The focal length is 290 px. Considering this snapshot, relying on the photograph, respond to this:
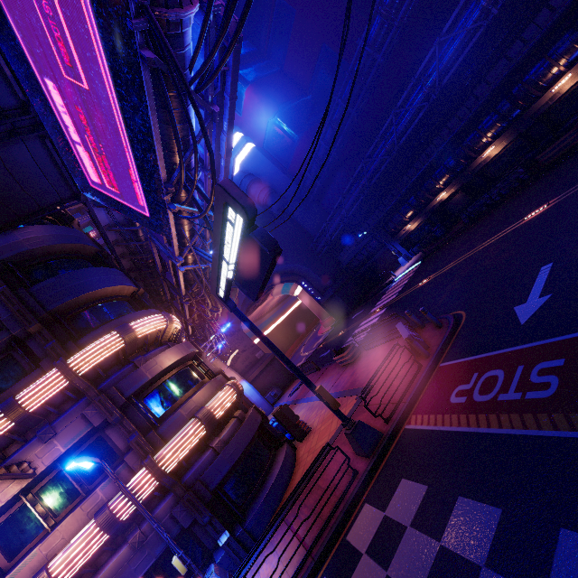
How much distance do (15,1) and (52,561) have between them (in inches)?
564

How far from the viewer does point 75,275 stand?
1270cm

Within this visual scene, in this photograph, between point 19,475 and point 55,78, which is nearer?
point 55,78

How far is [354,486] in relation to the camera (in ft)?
27.0

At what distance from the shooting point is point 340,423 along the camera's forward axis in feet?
41.4

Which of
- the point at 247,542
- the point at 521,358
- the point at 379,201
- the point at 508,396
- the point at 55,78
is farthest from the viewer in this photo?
the point at 379,201

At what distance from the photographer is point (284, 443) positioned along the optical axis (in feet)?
47.0

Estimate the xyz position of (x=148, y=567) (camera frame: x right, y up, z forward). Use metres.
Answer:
(-4.54, -9.00, 9.34)

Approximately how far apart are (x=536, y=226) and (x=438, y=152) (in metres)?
11.1

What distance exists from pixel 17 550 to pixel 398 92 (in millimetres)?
45785

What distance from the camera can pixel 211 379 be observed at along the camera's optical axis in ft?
45.3

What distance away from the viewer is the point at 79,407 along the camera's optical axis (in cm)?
1050

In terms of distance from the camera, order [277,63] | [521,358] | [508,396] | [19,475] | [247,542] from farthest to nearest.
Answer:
[277,63]
[247,542]
[19,475]
[521,358]
[508,396]

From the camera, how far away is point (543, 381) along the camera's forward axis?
6.11 meters

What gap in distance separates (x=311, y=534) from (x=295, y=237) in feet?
124

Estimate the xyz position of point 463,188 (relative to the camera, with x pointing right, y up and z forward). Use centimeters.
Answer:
(1530, 881, 2530)

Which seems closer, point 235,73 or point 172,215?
point 235,73

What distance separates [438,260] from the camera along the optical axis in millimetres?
22469

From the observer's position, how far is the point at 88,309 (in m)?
12.8

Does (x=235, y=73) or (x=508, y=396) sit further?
(x=235, y=73)

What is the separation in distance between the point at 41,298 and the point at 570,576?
15.9 meters

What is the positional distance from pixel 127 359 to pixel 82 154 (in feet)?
25.8

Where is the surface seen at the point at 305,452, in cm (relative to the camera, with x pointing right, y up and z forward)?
(77, -747, 1324)
